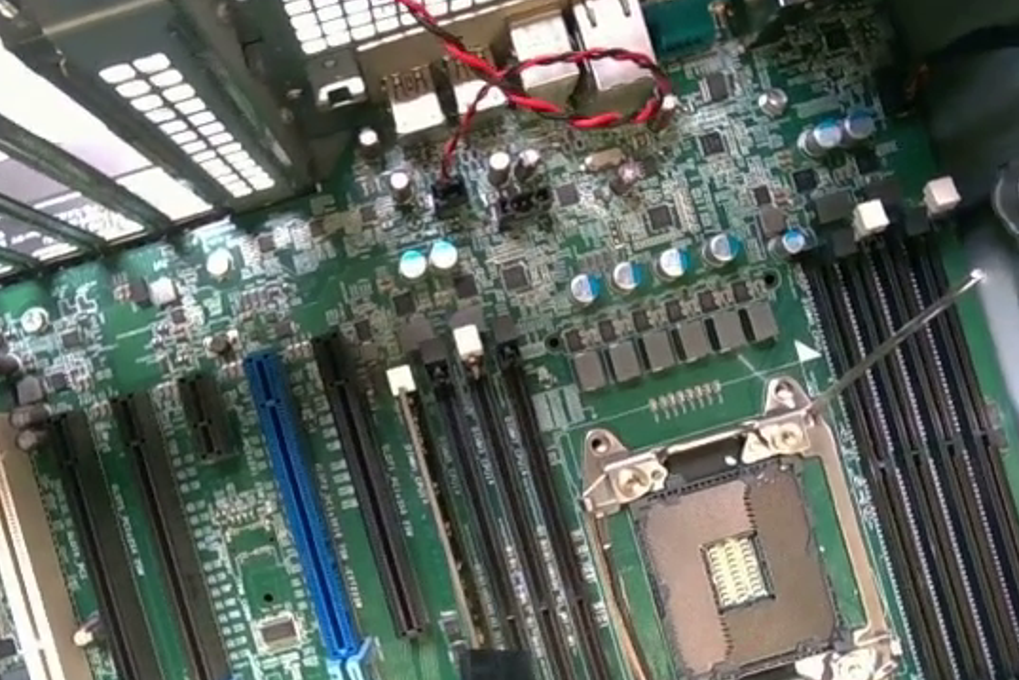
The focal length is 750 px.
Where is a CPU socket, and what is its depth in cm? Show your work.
Pixel: (735, 578)
Endpoints: (608, 614), (865, 543)
Apparent span = sqrt((865 - 608)**2 + (614 - 543)**2) = 267 px
Actual span ~ 7.9 cm
Distance from the camera = focal length * actual span / apparent span = 750 * 7.9 / 267 = 22.2 cm
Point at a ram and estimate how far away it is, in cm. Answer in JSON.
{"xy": [435, 502], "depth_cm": 21.7}
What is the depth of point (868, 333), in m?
0.21
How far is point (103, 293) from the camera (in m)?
0.22
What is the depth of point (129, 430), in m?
0.21
